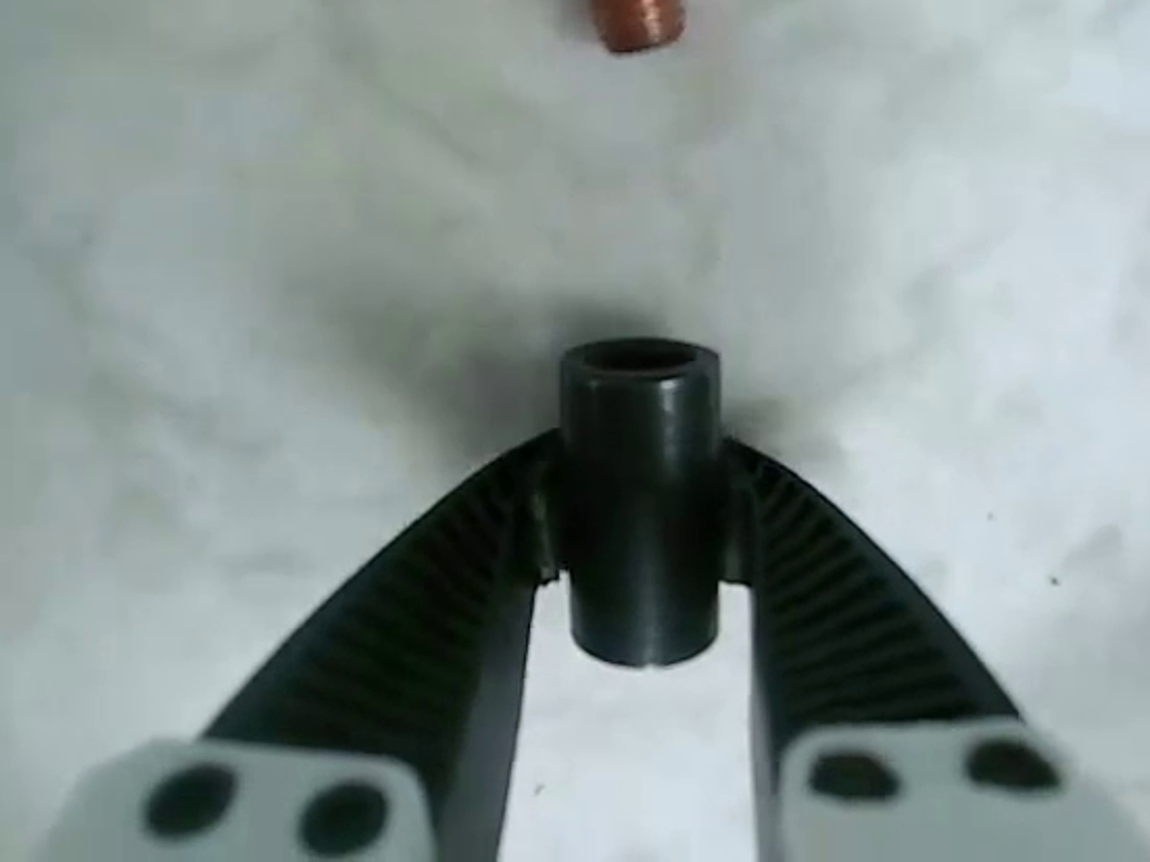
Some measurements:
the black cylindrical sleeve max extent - 4 centimeters.
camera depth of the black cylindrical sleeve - 10 centimeters.
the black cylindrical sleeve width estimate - 2 centimeters.
